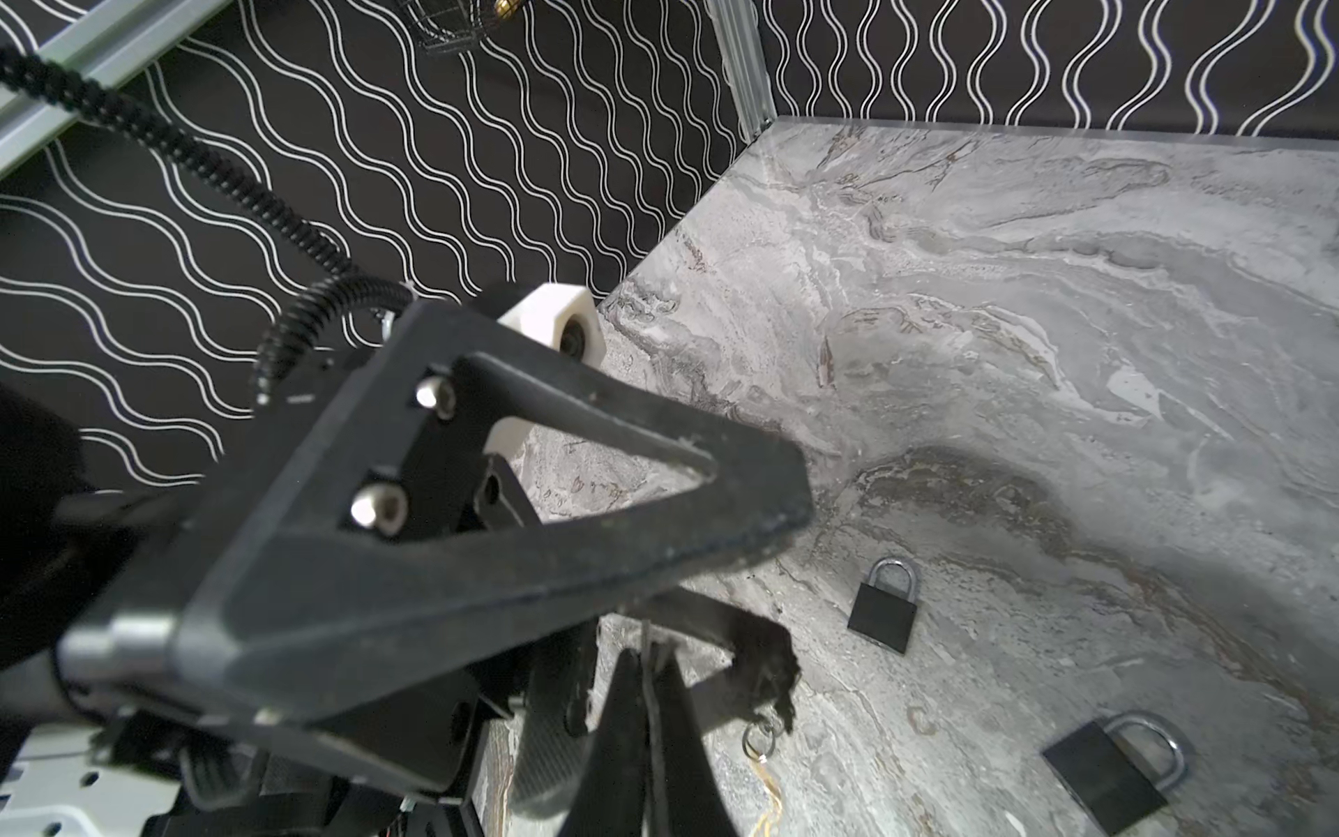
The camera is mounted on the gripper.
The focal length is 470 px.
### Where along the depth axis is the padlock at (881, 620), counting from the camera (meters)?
0.274 m.

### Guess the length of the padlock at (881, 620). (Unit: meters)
0.053 m.

